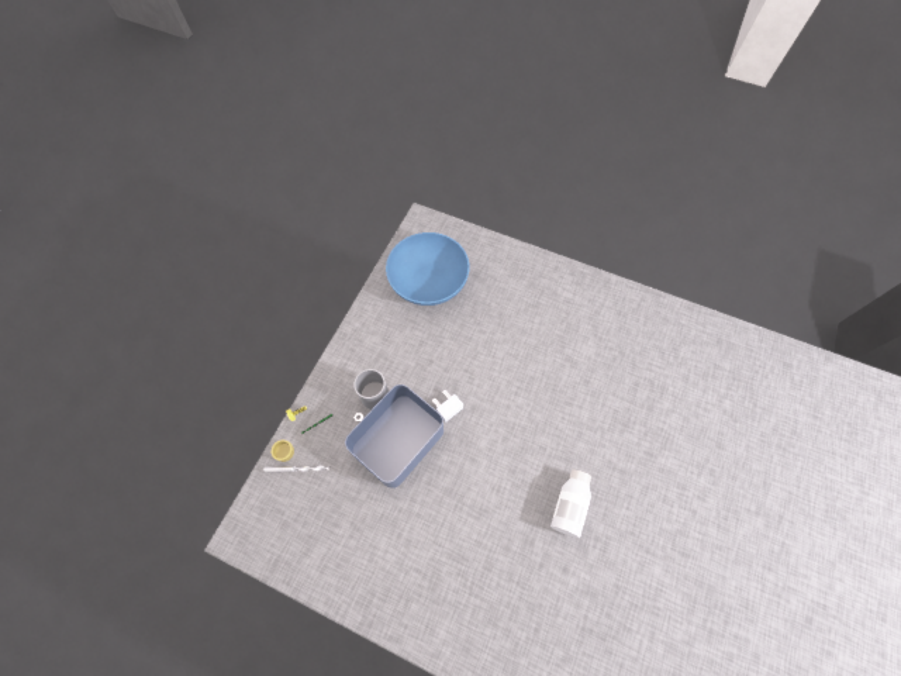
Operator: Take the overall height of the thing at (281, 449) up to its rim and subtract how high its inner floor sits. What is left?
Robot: 12 mm
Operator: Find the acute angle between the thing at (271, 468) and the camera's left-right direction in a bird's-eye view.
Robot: 1 degree
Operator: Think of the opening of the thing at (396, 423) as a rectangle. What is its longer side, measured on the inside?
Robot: 127 mm
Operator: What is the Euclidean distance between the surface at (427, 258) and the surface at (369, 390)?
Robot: 274 mm
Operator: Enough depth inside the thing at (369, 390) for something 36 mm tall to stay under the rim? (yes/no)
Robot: yes
